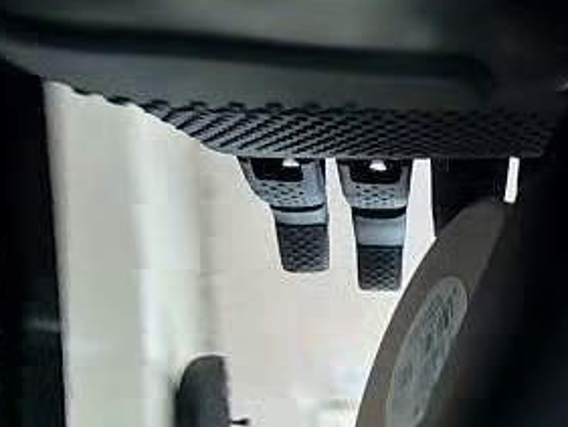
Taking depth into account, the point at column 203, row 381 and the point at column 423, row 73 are 37.7 centimetres apart.
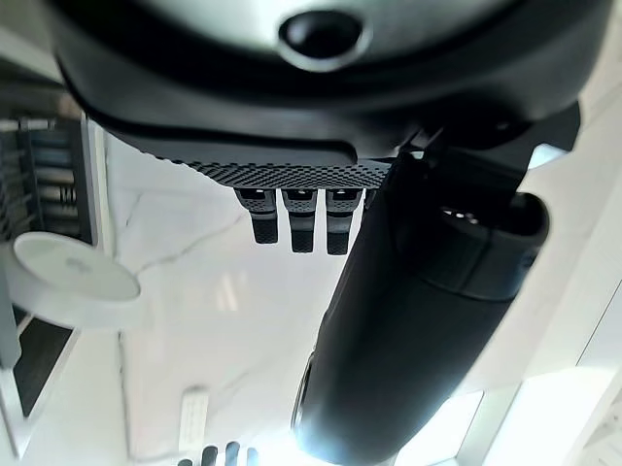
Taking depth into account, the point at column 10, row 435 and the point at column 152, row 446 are 83.6 centimetres apart.
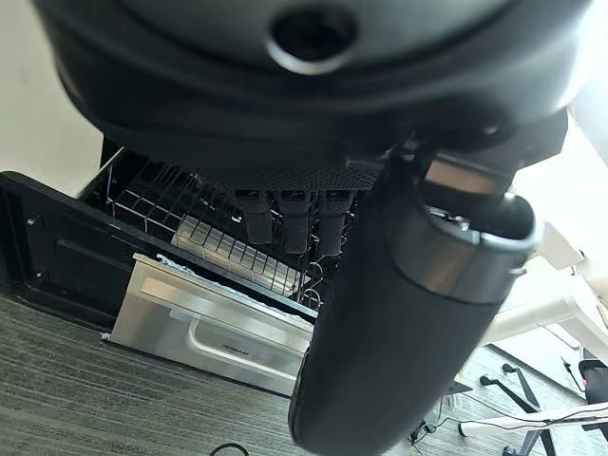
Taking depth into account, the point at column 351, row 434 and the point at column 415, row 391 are 2.7 centimetres apart.
